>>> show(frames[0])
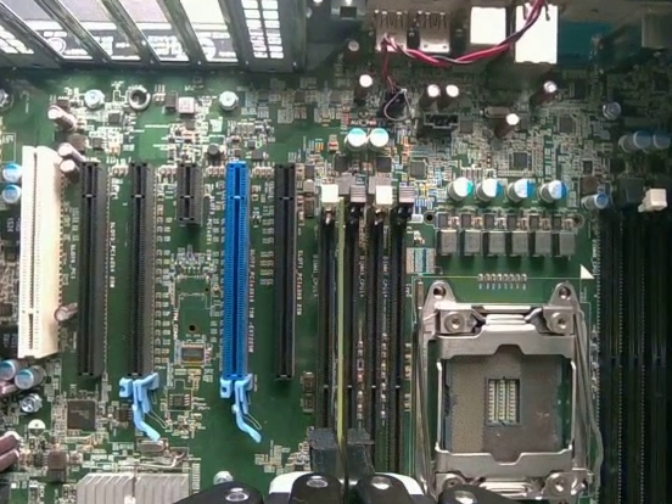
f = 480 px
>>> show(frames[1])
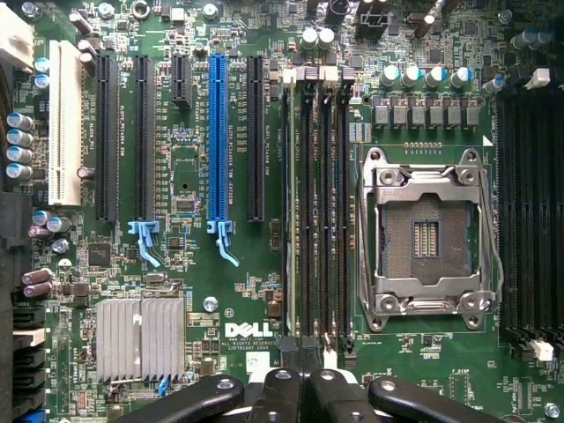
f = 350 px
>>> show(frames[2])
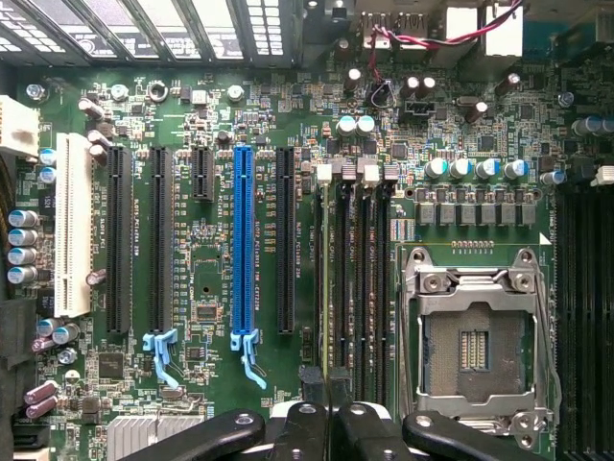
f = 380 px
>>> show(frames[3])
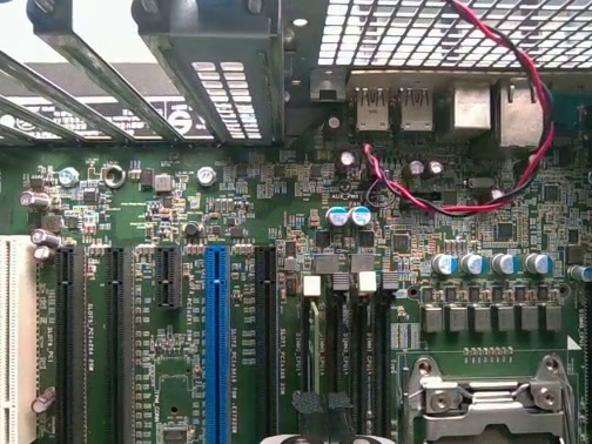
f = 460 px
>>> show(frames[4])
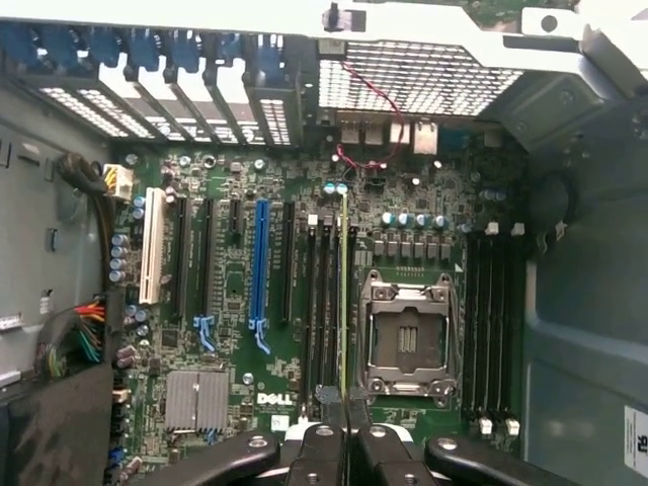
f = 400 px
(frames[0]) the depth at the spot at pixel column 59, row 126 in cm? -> 20.5cm
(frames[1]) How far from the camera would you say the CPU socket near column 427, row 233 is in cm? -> 19.8cm
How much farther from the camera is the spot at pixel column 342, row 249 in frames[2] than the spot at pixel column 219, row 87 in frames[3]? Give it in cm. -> 6.9cm
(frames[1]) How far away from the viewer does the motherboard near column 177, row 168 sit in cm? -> 19.6cm
